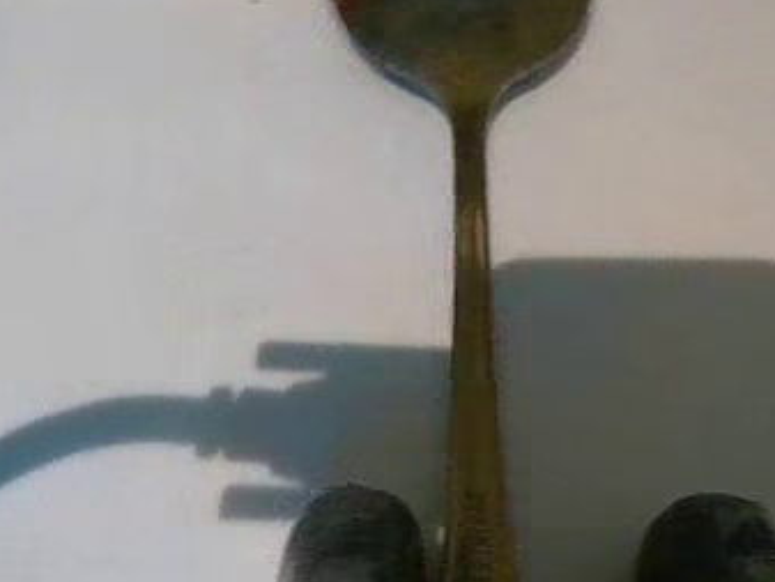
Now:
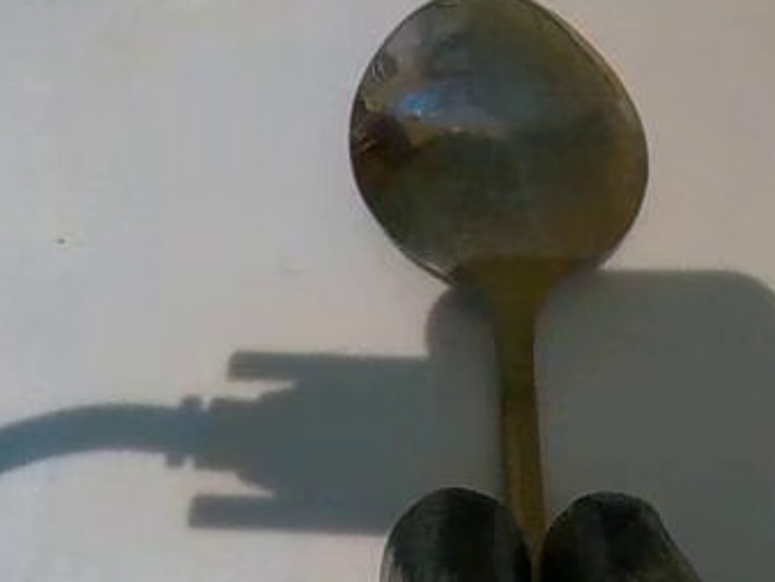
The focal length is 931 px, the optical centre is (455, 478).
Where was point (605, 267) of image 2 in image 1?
moved
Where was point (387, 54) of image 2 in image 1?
out of view
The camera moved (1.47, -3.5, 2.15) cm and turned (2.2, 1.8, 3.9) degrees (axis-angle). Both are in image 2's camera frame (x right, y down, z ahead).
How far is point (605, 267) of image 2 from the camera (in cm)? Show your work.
Match in image 1: it moved, so can't triangulate
Depth by eye ~ 12.3 cm
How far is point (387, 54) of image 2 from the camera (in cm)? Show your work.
Match in image 1: out of view, so can't triangulate
Depth by eye ~ 13.7 cm
